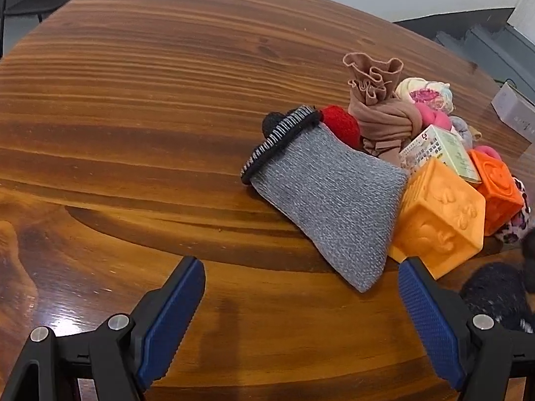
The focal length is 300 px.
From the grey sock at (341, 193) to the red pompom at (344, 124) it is 2.9 in.
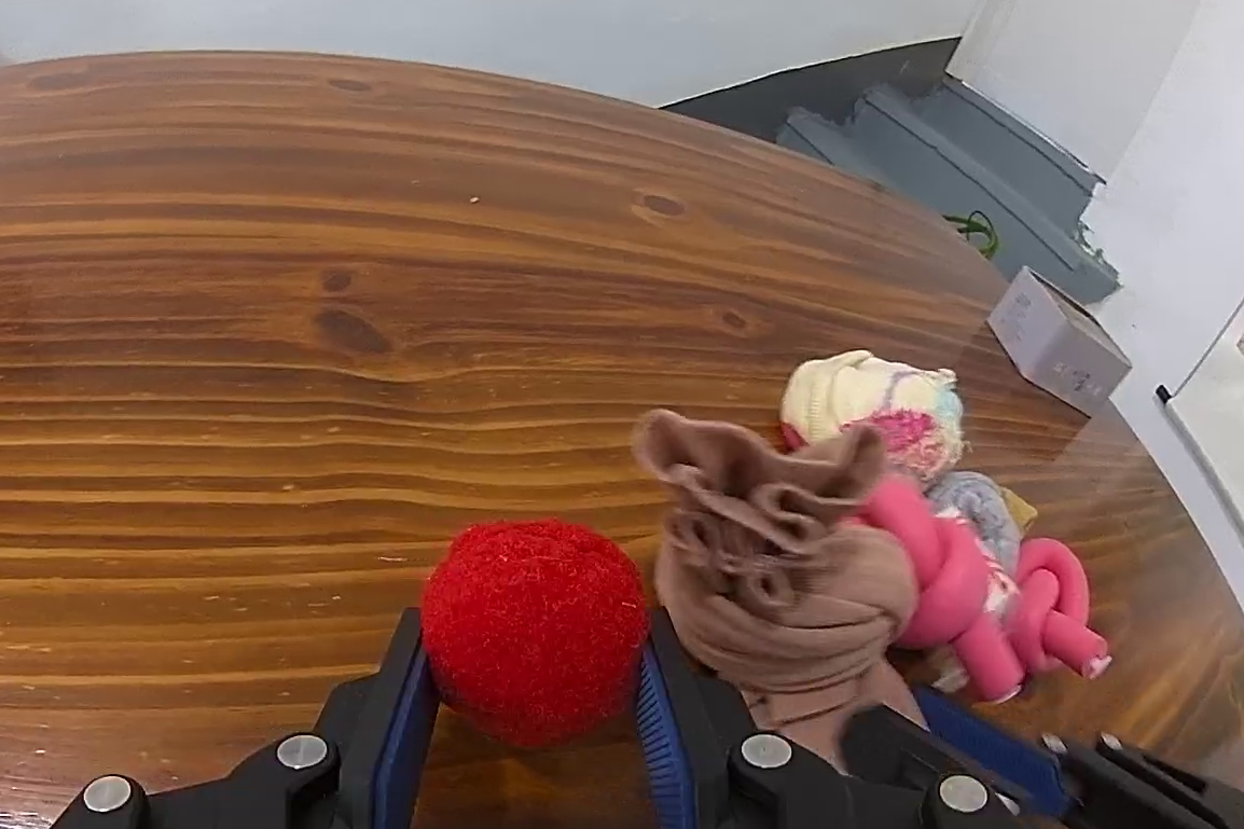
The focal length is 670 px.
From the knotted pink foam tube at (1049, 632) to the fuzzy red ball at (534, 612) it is 8.0 in.
